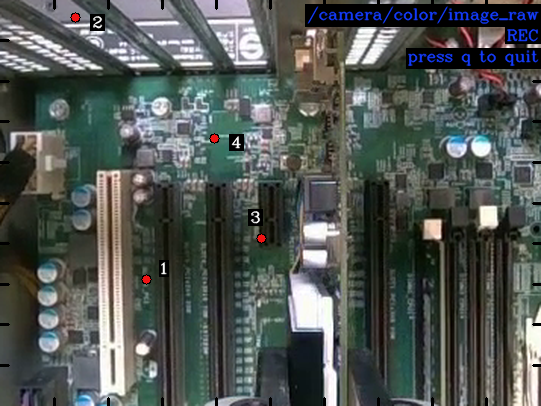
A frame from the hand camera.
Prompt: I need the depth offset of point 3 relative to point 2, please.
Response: I'd say 7.4 centimetres.

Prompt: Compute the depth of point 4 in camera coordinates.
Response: I'd estimate 23.4 centimetres.

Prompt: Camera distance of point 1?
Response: Point 1 sits about 23.9 centimetres away.

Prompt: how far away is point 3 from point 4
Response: Best guess: 4.3 centimetres.

